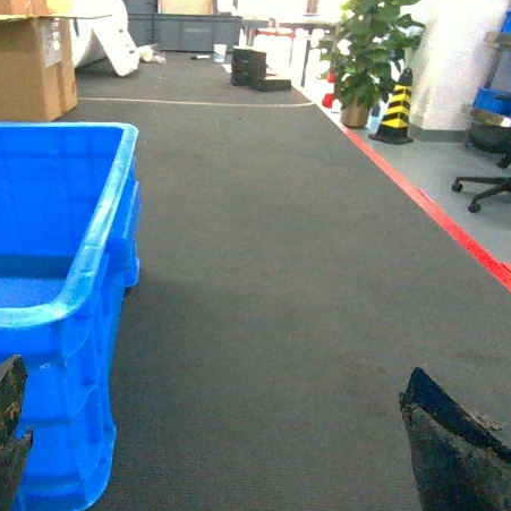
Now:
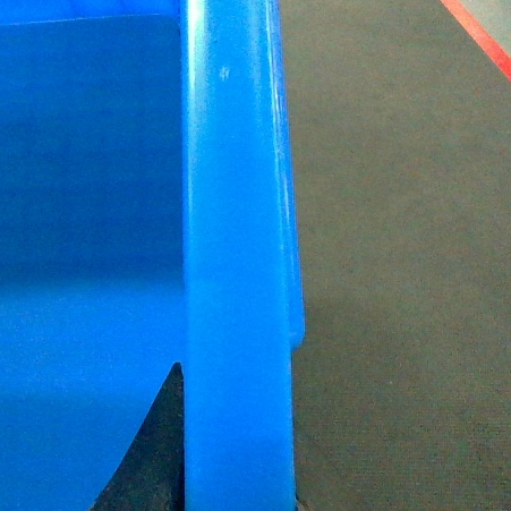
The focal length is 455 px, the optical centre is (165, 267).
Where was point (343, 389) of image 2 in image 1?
[241, 331]
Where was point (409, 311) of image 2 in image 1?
[298, 292]
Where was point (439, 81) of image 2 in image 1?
[340, 174]
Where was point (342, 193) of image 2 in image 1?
[258, 228]
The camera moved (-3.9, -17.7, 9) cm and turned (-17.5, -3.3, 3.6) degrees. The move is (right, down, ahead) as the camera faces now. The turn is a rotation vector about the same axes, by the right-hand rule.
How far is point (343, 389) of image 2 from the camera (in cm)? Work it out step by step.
In image 1: (241, 331)
Lens distortion: small
With the camera's turn undone = (241, 331) rotated by (17.5, 3.3, -3.6) degrees = (268, 185)
Disparity in y = 185 - 389 = -204 px
Pixels from centre = 185 - 267 = -82 px
Depth = (focal length * move down - pixels from centre * move ahead) / disparity = (455 * (-17.7) - (-82) * 9) / (-204) = (-8053.5 - (-738)) / (-204) = -7315.5 / (-204) = 35.9 cm
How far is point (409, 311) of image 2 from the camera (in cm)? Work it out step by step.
In image 1: (298, 292)
Lens distortion: small
With the camera's turn undone = (298, 292) rotated by (17.5, 3.3, -3.6) degrees = (329, 140)
Disparity in y = 140 - 311 = -171 px
Pixels from centre = 140 - 267 = -127 px
Depth = (focal length * move down - pixels from centre * move ahead) / disparity = (455 * (-17.7) - (-127) * 9) / (-171) = (-8053.5 - (-1143)) / (-171) = -6910.5 / (-171) = 40.4 cm
